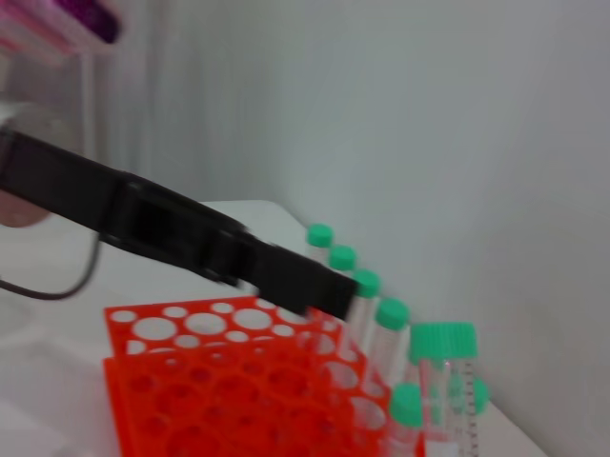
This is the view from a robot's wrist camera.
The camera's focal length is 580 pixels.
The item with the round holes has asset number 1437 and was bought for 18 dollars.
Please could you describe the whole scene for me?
A red rack with round holes sits on a pale surface beside a plain light grey wall. Several clear tubes with green caps stand along its right side, with one closer to the camera. A blurry black bar reaches in from the left.
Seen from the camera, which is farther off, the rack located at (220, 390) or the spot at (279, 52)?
The spot at (279, 52)
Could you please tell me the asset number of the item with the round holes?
Its asset number is 1437.
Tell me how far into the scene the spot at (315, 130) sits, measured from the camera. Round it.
27 in
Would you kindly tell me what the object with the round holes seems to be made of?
It seems to be made of plastic.
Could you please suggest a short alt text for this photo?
Green-capped tubes and a red rack
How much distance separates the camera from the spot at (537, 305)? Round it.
18 in
